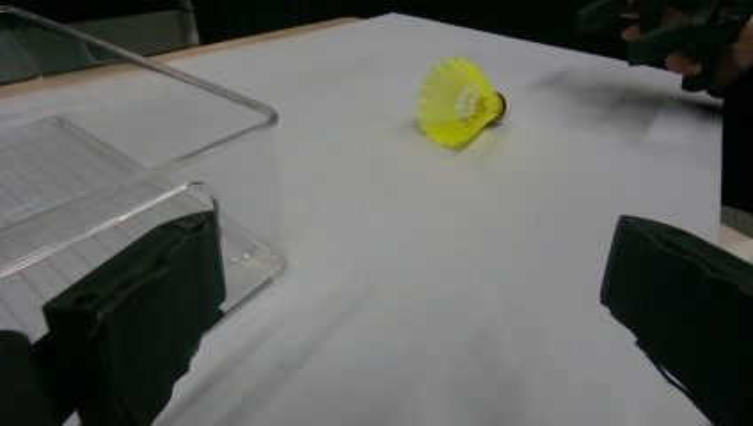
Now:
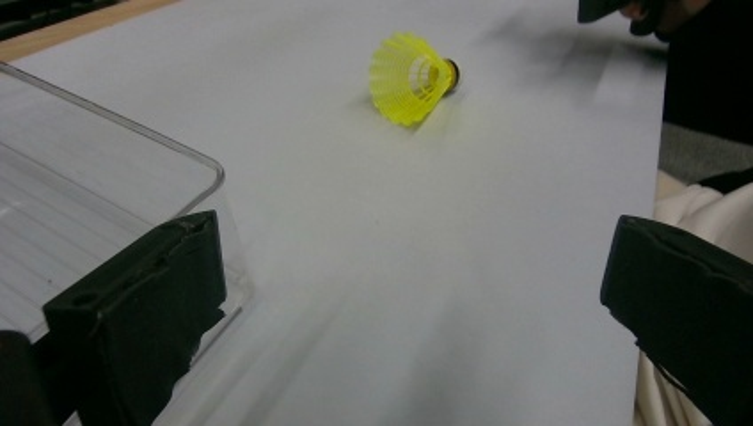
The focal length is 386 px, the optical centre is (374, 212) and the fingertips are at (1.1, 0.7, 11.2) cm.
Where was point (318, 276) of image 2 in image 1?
[353, 262]
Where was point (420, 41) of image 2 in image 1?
[470, 68]
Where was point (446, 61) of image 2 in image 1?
[494, 93]
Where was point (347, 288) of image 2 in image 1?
[380, 276]
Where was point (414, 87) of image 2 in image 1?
[461, 116]
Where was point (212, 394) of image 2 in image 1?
[229, 356]
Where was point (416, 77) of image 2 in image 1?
[463, 106]
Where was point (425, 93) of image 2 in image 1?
[471, 121]
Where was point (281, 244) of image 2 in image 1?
[320, 230]
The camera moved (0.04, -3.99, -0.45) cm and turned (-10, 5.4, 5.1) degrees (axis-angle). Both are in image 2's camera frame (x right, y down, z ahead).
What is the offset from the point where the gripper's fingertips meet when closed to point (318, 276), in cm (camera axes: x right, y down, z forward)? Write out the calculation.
In image 1: (353, 262)
Lens distortion: small
With the camera's turn undone = (353, 262) rotated by (10, -5.4, -5.1) degrees = (318, 198)
Disparity in y = 198 − 276 = -78 px
Pixels from centre = 198 − 212 = -14 px
Depth = (focal length × move down − pixels from centre × move ahead) / disparity = (386 × (-3.99) − (-14) × (-0.45)) / (-78) = (-1540.14 − 6.3) / (-78) = -1546.44 / (-78) = 19.8 cm
Right of the camera = (x − centre x) × depth / focal length = (318 − 374) × 19.8 / 386 = -2.9 cm
Down from the camera = (y − centre y) × depth / focal length = (276 − 212) × 19.8 / 386 = 3.3 cm
Offset = (right, down, depth) − fingertips = (-2.9, 3.3, 19.8) − (1.1, 0.7, 11.2) = (-4.0, 2.6, 8.6) cm
Is that point where the fingertips would close? no
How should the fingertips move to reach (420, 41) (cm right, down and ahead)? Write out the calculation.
In image 1: (470, 68)
Lens distortion: small
With the camera's turn undone = (470, 68) rotated by (10, -5.4, -5.1) degrees = (422, -19)
Disparity in y = -19 − 41 = -60 px
Pixels from centre = -19 − 212 = -231 px
Depth = (focal length × move down − pixels from centre × move ahead) / disparity = (386 × (-3.99) − (-231) × (-0.45)) / (-60) = (-1540.14 − 103.95) / (-60) = -1644.09 / (-60) = 27.4 cm
Right of the camera = (x − centre x) × depth / focal length = (420 − 374) × 27.4 / 386 = 3.3 cm
Down from the camera = (y − centre y) × depth / focal length = (41 − 212) × 27.4 / 386 = -12.1 cm
Offset = (right, down, depth) − fingertips = (3.3, -12.1, 27.4) − (1.1, 0.7, 11.2) = (2.2, -12.8, 16.2) cm
Is that point where the fingertips would close? no
